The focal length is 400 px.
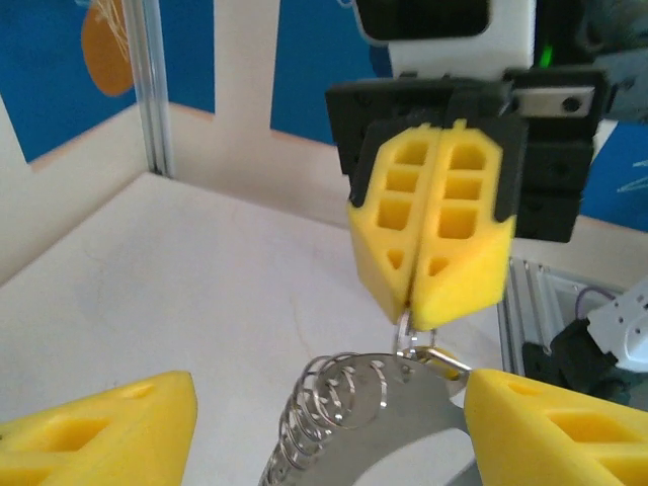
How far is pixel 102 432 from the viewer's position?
0.215 feet

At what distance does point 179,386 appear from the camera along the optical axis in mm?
85

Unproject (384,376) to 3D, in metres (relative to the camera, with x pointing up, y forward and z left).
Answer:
(-0.040, 0.119, -0.018)

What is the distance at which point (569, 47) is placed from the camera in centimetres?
19.4

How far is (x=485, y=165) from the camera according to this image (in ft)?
0.397

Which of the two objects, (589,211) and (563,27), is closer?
(563,27)

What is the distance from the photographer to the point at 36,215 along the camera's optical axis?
0.583 meters

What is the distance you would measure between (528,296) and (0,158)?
0.818 meters

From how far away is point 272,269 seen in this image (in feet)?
2.117

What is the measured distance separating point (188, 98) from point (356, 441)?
0.754m

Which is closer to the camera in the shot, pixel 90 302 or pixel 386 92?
pixel 386 92

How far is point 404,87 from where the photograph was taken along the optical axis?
0.496 ft

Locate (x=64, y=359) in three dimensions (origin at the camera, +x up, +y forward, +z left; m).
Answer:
(-0.142, 0.477, 0.315)

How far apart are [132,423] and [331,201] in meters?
0.743

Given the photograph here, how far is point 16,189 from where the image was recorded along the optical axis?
539 mm

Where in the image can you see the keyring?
[405,430]

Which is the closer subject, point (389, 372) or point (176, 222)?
point (389, 372)

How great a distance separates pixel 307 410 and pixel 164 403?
0.062m
